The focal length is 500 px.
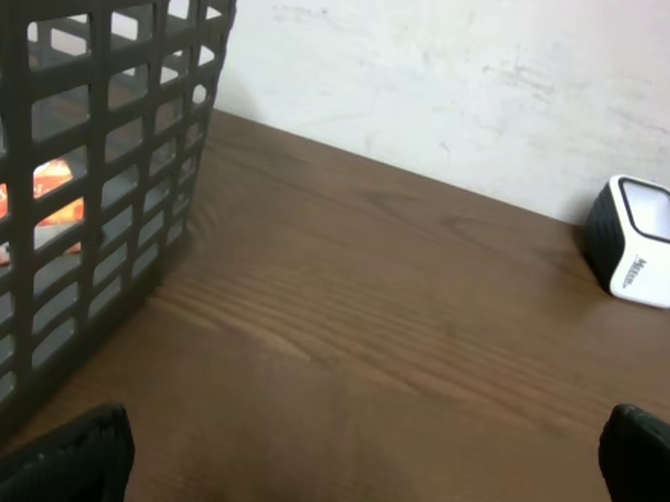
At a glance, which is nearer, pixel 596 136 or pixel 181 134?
pixel 181 134

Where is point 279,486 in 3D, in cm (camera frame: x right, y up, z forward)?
(-2.8, -11.9, 25.0)

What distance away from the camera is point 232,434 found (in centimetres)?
26.8

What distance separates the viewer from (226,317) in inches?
13.30

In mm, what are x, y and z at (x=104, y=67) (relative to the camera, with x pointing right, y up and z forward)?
(-80, 64, 176)

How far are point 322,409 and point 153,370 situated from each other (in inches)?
3.96

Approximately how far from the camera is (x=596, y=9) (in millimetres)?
480

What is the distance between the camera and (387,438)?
288mm

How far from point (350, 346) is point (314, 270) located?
84mm

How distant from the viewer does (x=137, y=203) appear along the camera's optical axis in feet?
0.816

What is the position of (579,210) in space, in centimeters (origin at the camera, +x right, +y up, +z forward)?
(30.2, 5.0, 59.2)

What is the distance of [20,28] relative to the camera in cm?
13.2

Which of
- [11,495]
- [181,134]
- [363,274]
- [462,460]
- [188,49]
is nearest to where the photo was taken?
[11,495]

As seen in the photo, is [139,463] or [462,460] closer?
[139,463]

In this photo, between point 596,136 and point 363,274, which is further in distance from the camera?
point 596,136

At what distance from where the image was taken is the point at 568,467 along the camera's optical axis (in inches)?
11.77

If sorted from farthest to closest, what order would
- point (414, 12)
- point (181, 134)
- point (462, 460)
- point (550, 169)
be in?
point (550, 169), point (414, 12), point (462, 460), point (181, 134)

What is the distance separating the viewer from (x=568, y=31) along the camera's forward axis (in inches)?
19.51

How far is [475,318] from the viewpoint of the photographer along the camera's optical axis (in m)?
0.400

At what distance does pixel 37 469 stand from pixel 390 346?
292 millimetres

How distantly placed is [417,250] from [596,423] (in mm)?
208

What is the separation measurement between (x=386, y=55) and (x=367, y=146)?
0.109m

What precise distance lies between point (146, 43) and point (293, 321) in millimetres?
207
